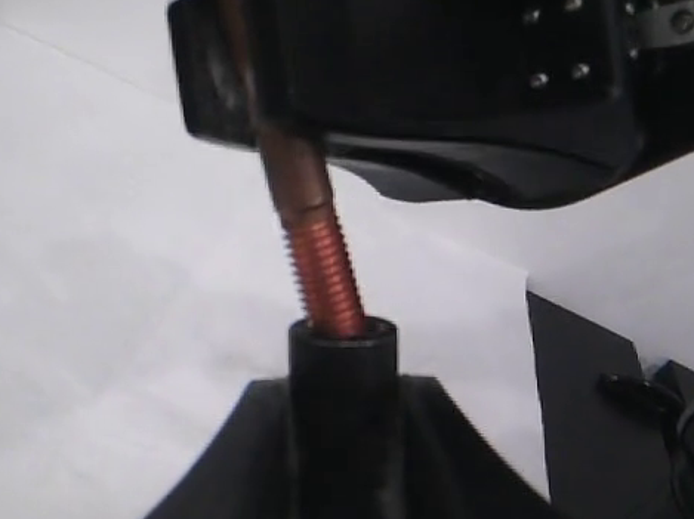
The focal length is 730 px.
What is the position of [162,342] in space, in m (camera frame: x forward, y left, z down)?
(0.470, 0.119, 0.053)

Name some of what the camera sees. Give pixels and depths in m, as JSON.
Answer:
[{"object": "bolt", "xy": [305, 215], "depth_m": 0.108}, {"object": "sleeve", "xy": [341, 444], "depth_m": 0.106}]

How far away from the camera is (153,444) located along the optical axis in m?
0.411

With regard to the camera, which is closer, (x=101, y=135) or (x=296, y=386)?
(x=296, y=386)

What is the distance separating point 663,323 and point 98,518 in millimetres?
509

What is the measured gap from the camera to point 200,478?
0.087m

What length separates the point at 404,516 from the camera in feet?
0.357

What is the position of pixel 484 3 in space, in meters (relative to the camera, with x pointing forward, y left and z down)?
(0.104, -0.020, -0.037)

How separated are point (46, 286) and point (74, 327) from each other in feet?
0.123

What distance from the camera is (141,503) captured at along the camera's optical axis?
382 mm

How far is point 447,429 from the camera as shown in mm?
97

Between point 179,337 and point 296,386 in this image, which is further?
point 179,337

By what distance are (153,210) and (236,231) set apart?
68 millimetres

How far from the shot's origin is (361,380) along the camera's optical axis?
105mm

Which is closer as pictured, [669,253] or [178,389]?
[178,389]

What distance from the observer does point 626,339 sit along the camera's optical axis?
2.265 ft

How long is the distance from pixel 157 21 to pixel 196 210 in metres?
0.180

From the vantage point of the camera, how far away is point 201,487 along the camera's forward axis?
0.085 m
